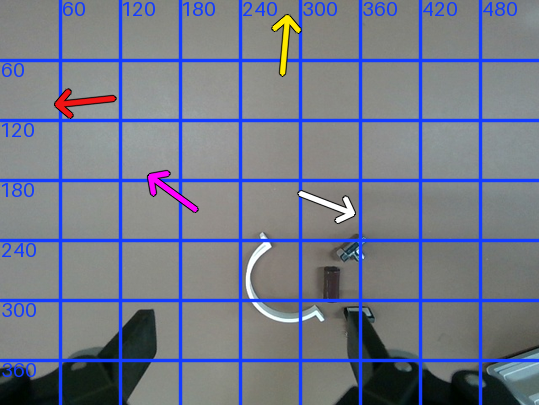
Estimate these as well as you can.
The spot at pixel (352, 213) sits 60.2 centimeters from the camera.
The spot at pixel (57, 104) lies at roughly 56.3 centimeters from the camera.
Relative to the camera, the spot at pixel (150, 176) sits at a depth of 58.5 centimeters.
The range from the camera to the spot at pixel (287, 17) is 55.0 centimeters.
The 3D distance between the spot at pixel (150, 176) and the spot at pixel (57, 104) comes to 20.1 centimeters.
